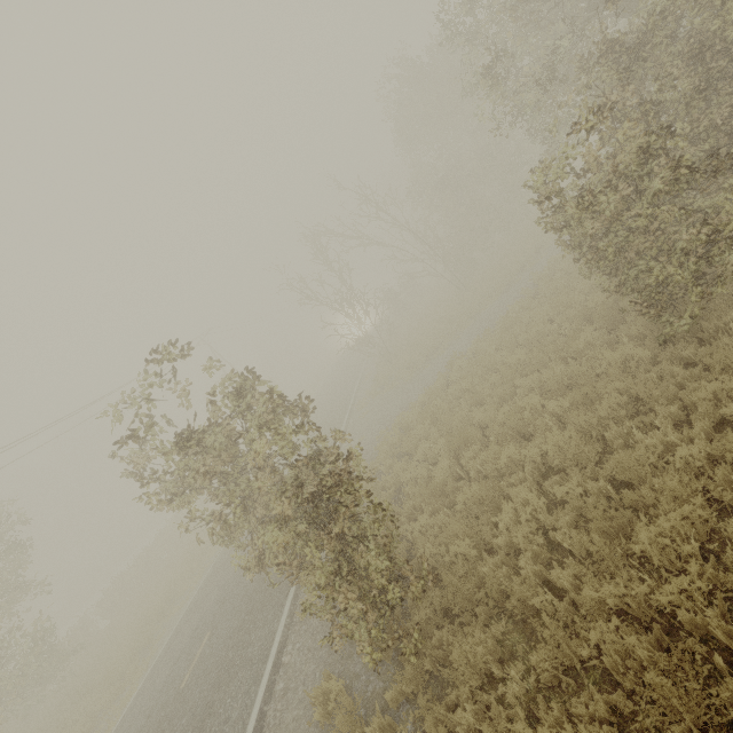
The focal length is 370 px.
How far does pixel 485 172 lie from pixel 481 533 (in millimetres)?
24306

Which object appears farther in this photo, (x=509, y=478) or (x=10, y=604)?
(x=10, y=604)

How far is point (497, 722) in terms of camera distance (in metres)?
4.17

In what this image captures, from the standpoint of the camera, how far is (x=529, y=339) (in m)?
11.5

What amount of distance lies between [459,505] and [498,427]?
2.19 metres

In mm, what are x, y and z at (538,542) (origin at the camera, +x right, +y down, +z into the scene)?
(2657, 2709, 5648)

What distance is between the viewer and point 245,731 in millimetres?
6867

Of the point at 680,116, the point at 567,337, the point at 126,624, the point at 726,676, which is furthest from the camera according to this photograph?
the point at 126,624

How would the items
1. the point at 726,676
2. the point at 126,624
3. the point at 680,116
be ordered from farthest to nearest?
the point at 126,624 → the point at 680,116 → the point at 726,676

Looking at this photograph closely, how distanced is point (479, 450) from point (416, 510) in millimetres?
2159

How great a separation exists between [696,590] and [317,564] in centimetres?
423

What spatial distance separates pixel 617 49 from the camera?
7.59m

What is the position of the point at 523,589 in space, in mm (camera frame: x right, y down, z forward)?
(2217, 3136, 5160)

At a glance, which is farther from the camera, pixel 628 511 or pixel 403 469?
pixel 403 469

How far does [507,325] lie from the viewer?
1344cm

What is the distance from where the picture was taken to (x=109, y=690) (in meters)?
14.0

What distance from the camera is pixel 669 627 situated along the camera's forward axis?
403cm

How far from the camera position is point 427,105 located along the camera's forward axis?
76.6 ft

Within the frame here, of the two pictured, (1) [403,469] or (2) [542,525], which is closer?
(2) [542,525]

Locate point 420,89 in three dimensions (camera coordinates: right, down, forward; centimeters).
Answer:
(358, -1818, 2409)

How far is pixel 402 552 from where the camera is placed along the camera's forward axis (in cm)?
738

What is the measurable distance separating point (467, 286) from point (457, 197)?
23.0 ft
